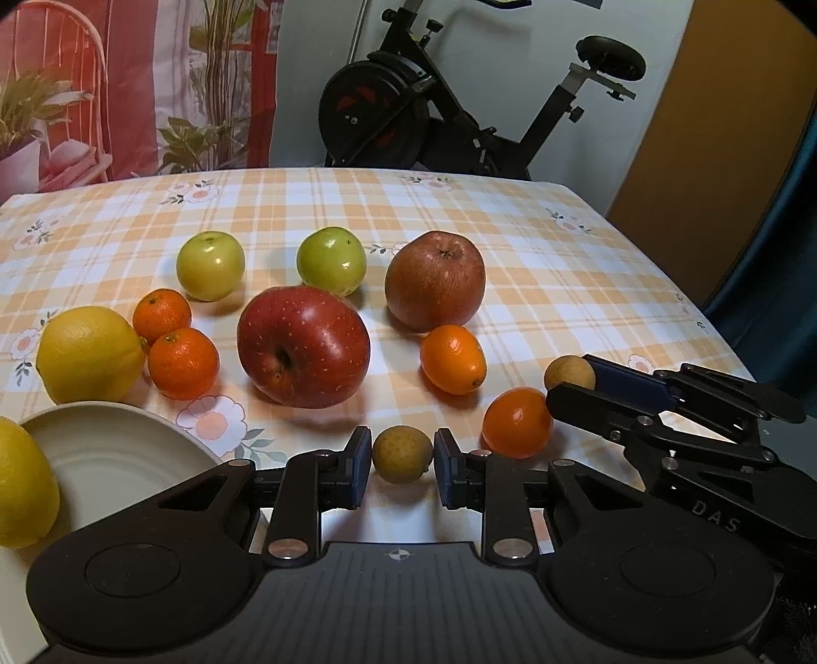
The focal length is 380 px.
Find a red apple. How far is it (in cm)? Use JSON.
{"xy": [303, 352], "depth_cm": 16.4}
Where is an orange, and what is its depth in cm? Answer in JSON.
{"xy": [517, 421], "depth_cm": 18.0}
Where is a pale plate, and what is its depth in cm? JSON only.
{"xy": [117, 459], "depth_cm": 14.2}
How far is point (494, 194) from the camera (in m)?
0.444
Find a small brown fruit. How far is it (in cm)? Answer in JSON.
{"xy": [402, 454], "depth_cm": 14.5}
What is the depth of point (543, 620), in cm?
4.2
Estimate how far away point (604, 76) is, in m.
0.757
